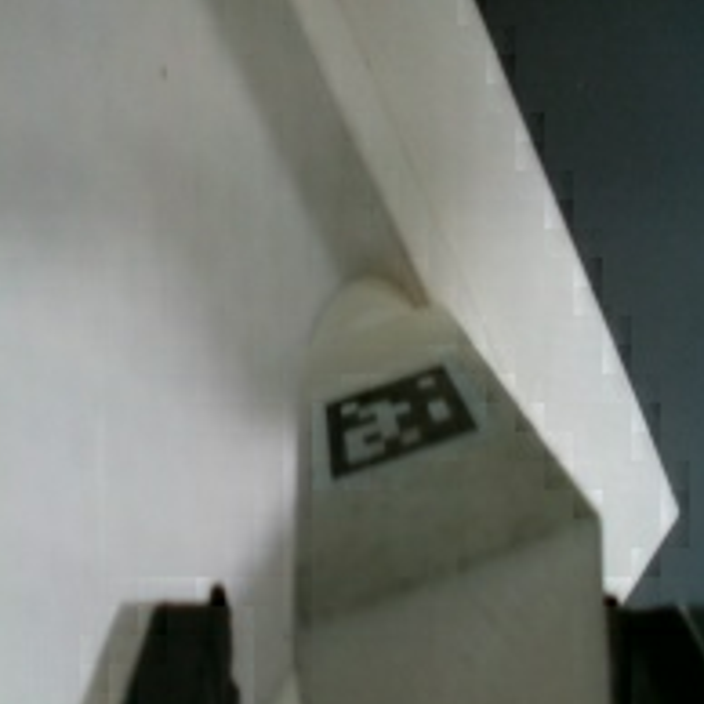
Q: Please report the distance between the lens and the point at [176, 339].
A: The picture puts the point at [176, 339] at a depth of 5.5 inches.
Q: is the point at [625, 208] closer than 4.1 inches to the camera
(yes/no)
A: no
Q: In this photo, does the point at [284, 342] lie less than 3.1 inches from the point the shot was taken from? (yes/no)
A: no
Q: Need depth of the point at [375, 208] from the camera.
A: Relative to the camera, the point at [375, 208] sits at a depth of 5.5 inches.
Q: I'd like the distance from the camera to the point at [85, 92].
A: Along the camera's viewing axis, the point at [85, 92] is 5.2 inches out.
